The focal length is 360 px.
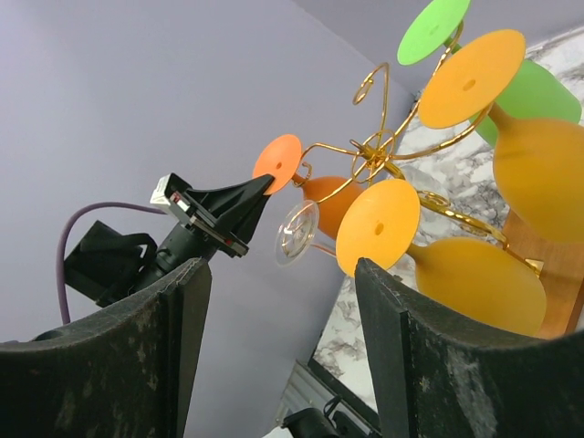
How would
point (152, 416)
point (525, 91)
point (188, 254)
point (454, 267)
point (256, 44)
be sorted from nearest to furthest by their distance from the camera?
point (152, 416) < point (454, 267) < point (525, 91) < point (188, 254) < point (256, 44)

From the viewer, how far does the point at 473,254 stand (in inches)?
10.60

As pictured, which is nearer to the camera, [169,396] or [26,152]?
[169,396]

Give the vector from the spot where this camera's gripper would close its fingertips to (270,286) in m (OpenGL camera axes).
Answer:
(-0.049, -0.128, -0.658)

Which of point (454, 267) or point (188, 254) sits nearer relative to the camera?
point (454, 267)

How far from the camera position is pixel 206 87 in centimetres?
72.0

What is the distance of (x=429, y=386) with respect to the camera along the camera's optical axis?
0.220ft

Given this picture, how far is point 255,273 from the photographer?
789 mm

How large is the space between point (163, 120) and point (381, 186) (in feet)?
1.832

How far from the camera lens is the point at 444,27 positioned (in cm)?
28.6

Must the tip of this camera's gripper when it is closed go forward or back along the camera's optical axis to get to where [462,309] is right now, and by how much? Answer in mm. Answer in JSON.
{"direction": "forward", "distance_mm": 120}

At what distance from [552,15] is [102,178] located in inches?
32.70

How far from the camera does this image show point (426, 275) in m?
0.275

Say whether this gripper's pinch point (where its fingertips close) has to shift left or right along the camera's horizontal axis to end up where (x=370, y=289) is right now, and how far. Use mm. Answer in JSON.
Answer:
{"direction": "right", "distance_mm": 31}

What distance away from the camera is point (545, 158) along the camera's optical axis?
250 mm

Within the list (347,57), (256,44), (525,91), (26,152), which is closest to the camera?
(525,91)

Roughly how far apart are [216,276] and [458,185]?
510 millimetres

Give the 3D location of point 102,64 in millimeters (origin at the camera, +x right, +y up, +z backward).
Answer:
(-346, 283, -637)

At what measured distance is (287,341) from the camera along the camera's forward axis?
835 mm

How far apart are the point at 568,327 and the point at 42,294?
78.5 centimetres

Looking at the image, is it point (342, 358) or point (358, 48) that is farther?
point (358, 48)

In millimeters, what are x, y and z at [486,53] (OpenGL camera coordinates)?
(126, 111, -233)

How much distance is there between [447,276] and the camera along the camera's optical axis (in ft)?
0.870

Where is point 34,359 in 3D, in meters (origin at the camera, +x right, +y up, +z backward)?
(-0.038, -0.020, -0.051)

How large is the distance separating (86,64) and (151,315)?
699mm

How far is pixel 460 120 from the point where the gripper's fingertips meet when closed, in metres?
0.155

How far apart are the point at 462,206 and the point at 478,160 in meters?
0.094
